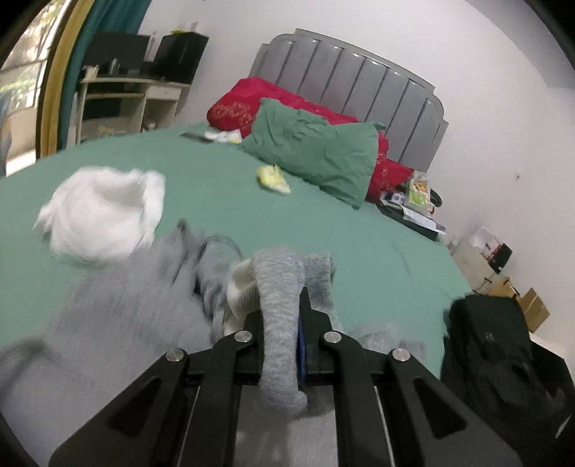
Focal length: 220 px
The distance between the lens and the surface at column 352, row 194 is 83 cm.
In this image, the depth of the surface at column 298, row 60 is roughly 116 cm.
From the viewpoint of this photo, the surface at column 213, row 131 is 105 cm away.
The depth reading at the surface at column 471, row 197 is 135 cm.
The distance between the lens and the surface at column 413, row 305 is 44 cm.
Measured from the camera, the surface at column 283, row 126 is 94 cm away.
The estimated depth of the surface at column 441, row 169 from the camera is 134 cm.
